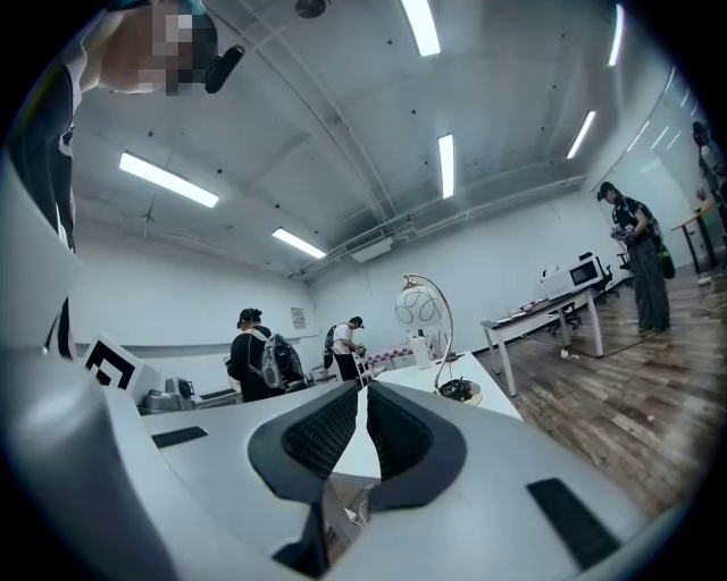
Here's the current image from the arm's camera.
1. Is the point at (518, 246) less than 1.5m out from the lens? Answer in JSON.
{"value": false}
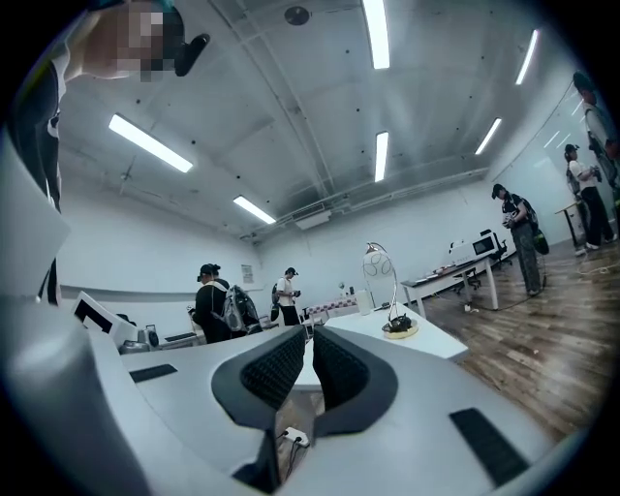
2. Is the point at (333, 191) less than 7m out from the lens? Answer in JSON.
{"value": true}
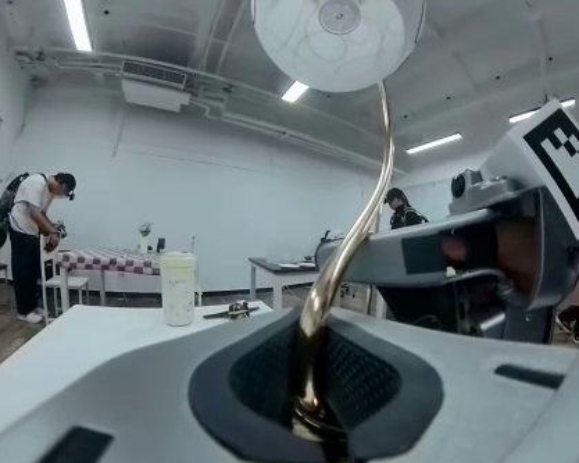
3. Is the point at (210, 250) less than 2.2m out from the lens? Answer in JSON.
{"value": false}
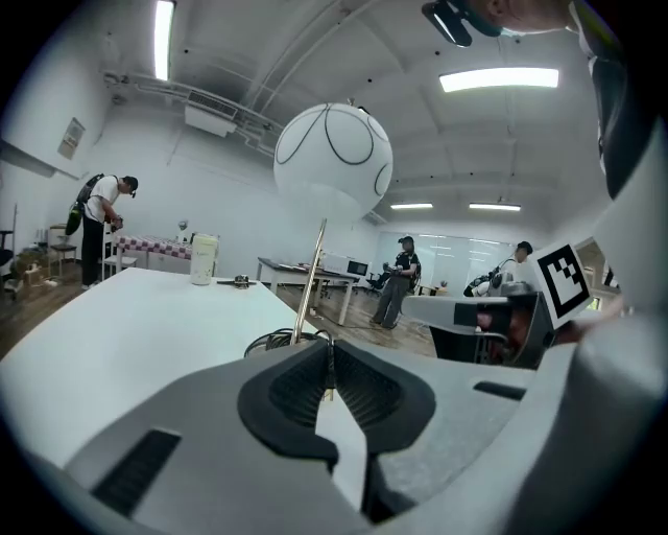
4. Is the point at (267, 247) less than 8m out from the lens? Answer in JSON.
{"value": true}
